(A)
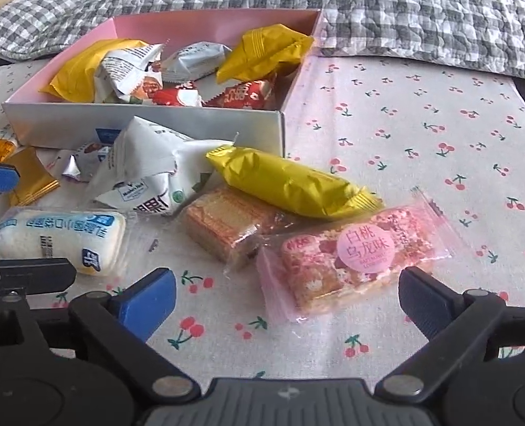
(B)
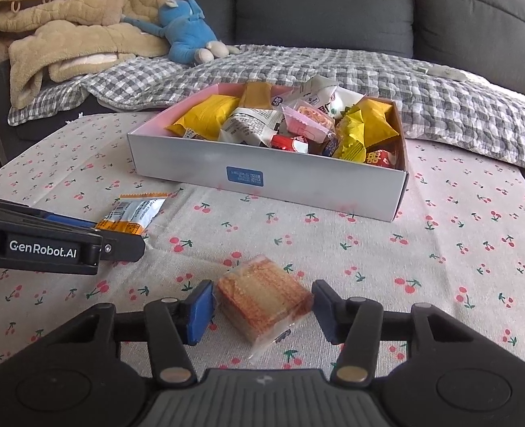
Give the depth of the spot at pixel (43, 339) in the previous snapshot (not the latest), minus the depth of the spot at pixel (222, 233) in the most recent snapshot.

-14.2 cm

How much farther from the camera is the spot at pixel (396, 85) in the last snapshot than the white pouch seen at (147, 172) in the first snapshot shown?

18.0 cm

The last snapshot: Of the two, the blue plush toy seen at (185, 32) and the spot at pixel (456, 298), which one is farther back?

the blue plush toy seen at (185, 32)

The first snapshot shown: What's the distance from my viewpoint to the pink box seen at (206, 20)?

around 38.2 cm

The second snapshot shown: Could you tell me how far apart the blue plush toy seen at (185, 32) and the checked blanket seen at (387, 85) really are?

around 58.0 cm

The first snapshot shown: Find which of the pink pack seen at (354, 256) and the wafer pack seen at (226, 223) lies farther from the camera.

the wafer pack

